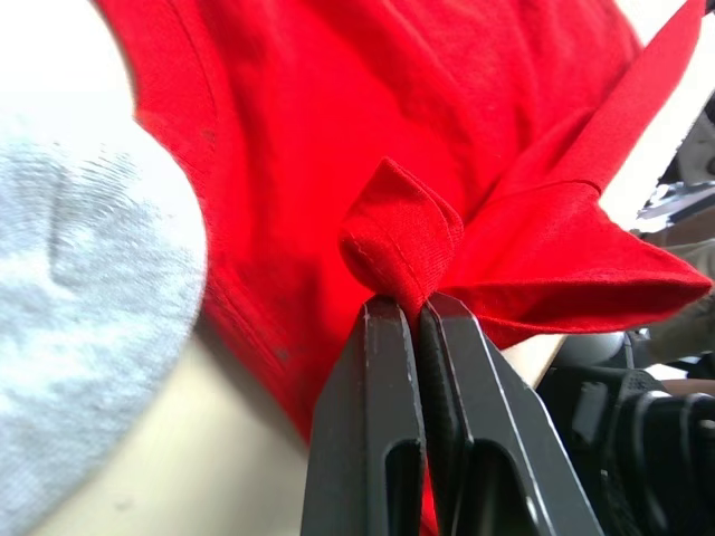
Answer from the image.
<question>Which one is more in the foreground, the surface at (427,281) or the surface at (483,222)?</question>
<answer>surface at (427,281)</answer>
<question>What's the 3D distance the surface at (412,245) to the surface at (31,48) in inches? Digits only.</question>
<answer>3.9</answer>
<question>At what distance from the camera does the cloth bunches @ (402,240) appear in inches? Digits only.</question>
<answer>3.5</answer>
<question>What's the camera's distance to the surface at (412,245) in inches? Digits only.</question>
<answer>3.5</answer>
<question>distance camera the surface at (2,171)
I need it in inches. Digits only.</question>
<answer>3.0</answer>
<question>Depth estimate for the surface at (225,343), please. I need it in inches. Digits only.</question>
<answer>4.0</answer>
<question>What's the distance to the surface at (31,48) from the camera position in inches? Digits only.</question>
<answer>4.0</answer>
<question>Next, the distance between the cloth bunches @ (402,240) and the surface at (225,343). I need it in inches. Digits only.</question>
<answer>1.9</answer>
